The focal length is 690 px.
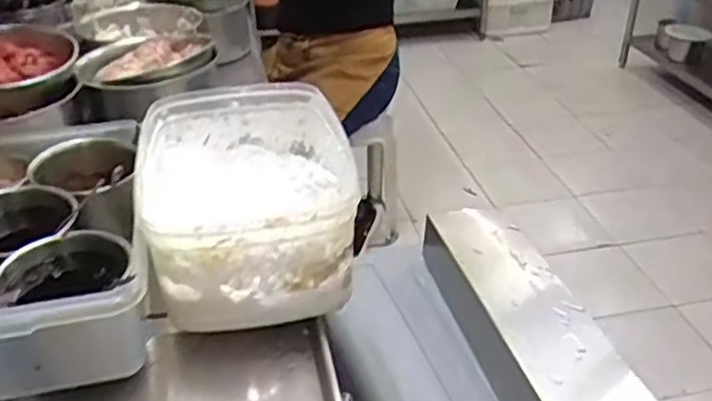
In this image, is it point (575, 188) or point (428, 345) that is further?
point (575, 188)

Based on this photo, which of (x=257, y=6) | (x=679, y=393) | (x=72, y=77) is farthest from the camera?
(x=257, y=6)

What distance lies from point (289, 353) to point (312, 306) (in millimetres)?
54

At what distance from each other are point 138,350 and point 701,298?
1.72 m

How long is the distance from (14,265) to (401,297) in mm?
566

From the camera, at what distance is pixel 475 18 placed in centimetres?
285.9

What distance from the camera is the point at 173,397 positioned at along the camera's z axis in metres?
0.63

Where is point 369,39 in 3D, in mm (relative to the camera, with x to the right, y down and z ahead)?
(31, -378, 1614)

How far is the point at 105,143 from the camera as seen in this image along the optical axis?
78.0cm

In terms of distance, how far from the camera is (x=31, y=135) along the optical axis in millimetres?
788

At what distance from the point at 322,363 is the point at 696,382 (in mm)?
1351

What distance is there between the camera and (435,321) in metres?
0.98

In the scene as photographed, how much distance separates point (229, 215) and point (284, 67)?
106.4 cm

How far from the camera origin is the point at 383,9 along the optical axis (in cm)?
170.9

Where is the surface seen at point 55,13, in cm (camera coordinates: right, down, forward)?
(-50.5, -31.5, 116.1)

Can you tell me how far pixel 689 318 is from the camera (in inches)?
72.51

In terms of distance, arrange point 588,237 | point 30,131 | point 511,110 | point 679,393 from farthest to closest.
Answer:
point 511,110, point 588,237, point 679,393, point 30,131

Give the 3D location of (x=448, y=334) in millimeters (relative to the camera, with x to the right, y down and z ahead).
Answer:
(129, 186, 959)

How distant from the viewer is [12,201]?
0.70 meters

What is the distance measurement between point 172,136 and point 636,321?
1419mm

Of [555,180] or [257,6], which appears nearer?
[555,180]

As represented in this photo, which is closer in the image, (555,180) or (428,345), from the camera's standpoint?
(428,345)

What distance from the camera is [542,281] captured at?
942mm
